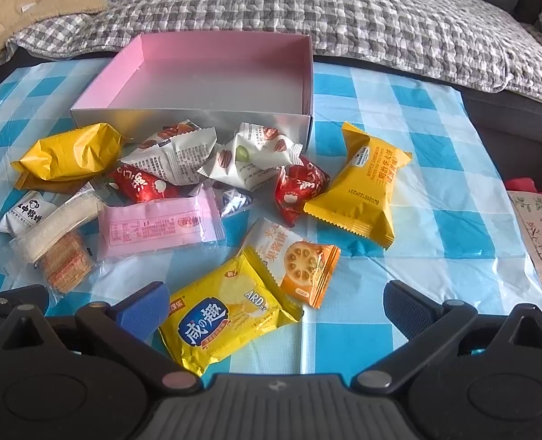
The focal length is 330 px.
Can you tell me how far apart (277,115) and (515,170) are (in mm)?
613

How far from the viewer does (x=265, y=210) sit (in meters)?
0.274

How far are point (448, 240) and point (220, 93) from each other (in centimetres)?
30.0

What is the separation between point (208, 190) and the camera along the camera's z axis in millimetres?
246

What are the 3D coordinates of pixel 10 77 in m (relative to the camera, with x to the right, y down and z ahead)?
(-0.498, -0.264, 0.437)

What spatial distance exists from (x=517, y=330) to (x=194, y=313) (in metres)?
0.175

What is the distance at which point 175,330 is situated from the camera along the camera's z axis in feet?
0.630

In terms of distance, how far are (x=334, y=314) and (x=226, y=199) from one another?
0.391ft

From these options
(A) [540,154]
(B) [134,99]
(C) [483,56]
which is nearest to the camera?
(B) [134,99]

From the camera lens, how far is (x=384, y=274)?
24.2 cm

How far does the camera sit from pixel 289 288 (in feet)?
0.739

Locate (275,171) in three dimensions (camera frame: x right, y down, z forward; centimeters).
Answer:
(0.3, -3.9, 26.4)

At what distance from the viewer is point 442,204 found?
0.287 m

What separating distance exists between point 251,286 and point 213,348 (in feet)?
0.154

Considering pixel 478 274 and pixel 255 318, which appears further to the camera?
pixel 478 274

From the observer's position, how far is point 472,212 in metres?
0.281

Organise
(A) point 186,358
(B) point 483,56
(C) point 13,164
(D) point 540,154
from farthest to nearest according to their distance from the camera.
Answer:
(D) point 540,154 > (B) point 483,56 > (C) point 13,164 > (A) point 186,358

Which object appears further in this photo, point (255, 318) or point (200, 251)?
point (200, 251)

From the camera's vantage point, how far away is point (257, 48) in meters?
0.414

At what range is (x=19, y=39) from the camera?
0.425m

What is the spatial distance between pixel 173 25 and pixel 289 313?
463mm

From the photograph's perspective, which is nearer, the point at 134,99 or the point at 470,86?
the point at 134,99

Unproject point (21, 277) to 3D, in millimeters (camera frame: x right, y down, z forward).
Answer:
(-208, 50, 216)
